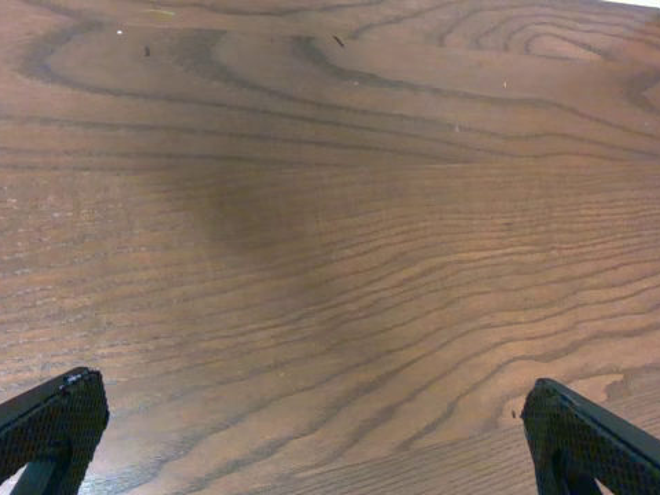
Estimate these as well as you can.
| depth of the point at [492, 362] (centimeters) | 32.1 |
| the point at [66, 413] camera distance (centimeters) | 8.1 |
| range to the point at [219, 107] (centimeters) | 28.4 |
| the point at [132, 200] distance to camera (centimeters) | 25.7 |
